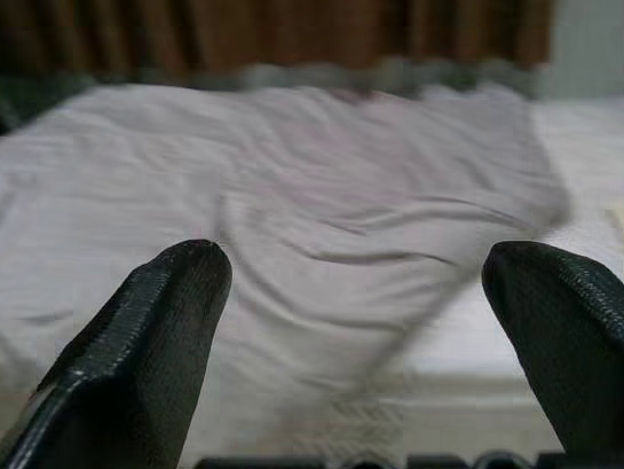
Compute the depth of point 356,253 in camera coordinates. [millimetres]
Roughly 592mm from the viewpoint.
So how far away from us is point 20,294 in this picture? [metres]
0.622m or so.
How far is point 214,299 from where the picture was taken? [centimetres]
9.7cm from the camera.
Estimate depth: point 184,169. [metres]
It's roughly 0.924m from the lens.
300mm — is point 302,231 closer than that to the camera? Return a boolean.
false
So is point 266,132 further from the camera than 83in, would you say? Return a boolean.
false
